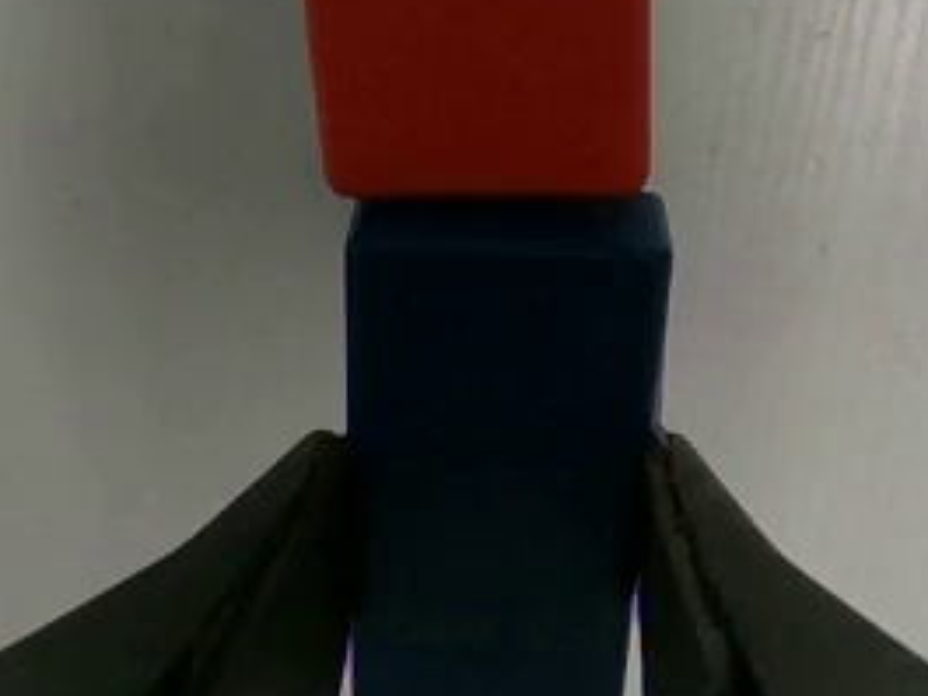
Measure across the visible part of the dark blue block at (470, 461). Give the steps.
True size ≈ 2.8 cm
Endpoints: (355, 461), (642, 461)
Size in the image = 642 - 355 = 287 px
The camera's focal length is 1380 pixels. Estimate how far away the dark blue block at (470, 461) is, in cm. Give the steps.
Depth = focal length × true size / size in the image = 1380 × 2.8 / 287 = 13.5 cm
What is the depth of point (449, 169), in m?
0.124
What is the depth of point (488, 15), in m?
0.117
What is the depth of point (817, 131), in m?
0.214
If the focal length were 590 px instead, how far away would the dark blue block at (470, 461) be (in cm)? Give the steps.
Depth = focal length × true size / size in the image = 590 × 2.8 / 287 = 5.8 cm
